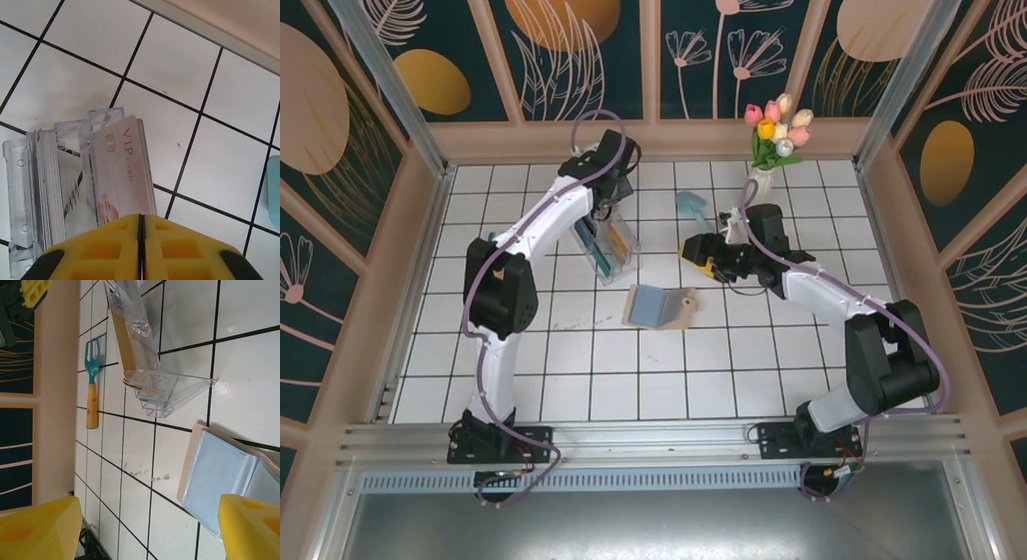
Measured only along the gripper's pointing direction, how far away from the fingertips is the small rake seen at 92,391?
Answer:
approx. 42.1 cm
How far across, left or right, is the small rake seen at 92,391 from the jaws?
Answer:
left by 11.9 cm
